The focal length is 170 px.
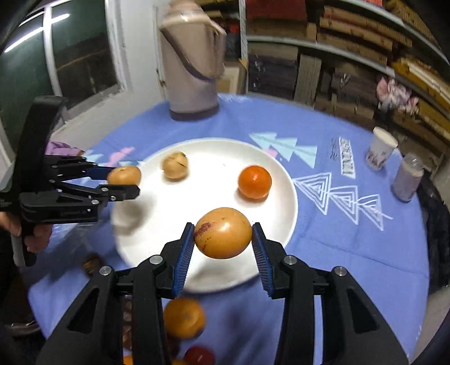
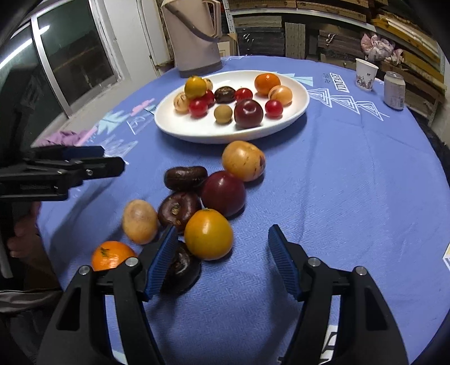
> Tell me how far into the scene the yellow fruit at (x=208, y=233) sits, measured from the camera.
Around 116 mm
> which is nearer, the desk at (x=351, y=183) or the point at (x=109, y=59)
The desk at (x=351, y=183)
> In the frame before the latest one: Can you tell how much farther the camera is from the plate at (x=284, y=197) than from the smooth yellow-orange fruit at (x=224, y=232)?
Around 116 mm
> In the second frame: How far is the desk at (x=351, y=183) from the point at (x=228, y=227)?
Around 145 mm
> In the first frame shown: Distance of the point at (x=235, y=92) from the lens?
Around 1231 mm
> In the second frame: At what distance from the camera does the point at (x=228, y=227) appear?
Around 124 mm
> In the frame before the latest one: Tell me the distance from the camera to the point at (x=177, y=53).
Around 327 mm
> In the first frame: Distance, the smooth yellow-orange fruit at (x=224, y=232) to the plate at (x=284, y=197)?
Around 143 mm
